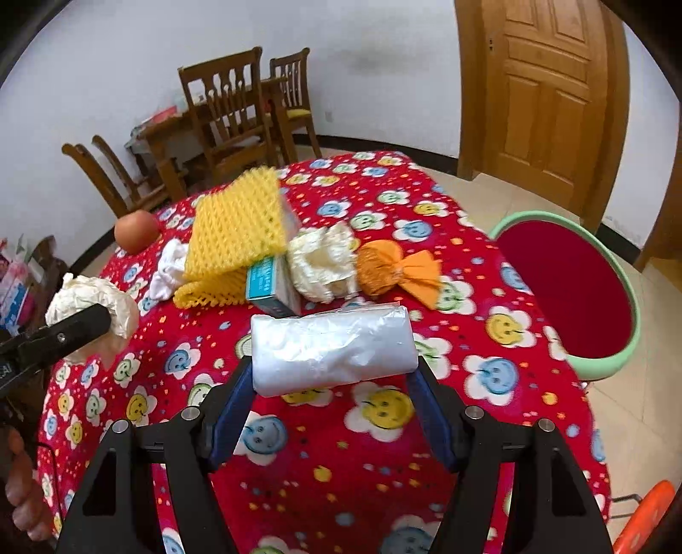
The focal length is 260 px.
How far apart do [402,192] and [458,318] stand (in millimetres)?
191

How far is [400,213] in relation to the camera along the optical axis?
0.269m

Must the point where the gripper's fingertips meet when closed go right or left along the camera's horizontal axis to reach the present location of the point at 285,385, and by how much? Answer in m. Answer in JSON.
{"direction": "left", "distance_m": 0.021}

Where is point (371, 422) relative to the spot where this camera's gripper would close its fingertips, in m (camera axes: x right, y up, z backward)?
(0.019, -0.038, -0.007)

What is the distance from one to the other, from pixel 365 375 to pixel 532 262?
1.254 ft

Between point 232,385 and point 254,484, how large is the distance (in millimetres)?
82

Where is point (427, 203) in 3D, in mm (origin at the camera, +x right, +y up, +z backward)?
(106, 103, -279)

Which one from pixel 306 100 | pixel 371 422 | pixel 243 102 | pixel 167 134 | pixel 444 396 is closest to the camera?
pixel 444 396

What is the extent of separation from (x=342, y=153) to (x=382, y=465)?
2.171m

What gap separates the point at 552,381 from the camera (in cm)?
12.3

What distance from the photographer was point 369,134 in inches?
67.95

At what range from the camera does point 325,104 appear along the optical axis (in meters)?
1.767

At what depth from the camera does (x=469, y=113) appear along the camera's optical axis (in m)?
1.109

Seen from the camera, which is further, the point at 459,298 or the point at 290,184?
the point at 290,184

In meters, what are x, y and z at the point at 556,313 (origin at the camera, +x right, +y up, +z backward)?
(0.393, -0.038, -0.345)

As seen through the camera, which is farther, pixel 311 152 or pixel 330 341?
pixel 311 152

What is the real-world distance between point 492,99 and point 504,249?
5.039 feet

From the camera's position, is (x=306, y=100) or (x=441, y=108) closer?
(x=441, y=108)

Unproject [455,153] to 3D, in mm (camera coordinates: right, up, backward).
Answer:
(763, 878, -1375)

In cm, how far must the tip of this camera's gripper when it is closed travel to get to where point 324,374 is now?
3.0

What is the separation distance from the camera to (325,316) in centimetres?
10.7

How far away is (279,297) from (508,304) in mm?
169

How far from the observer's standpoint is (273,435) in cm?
13.4

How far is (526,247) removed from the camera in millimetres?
312

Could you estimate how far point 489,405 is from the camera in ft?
0.421

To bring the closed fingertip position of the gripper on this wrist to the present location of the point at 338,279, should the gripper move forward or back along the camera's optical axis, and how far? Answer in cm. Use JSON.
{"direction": "forward", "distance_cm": 4.5}

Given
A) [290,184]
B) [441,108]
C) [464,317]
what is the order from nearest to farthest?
[464,317] < [290,184] < [441,108]
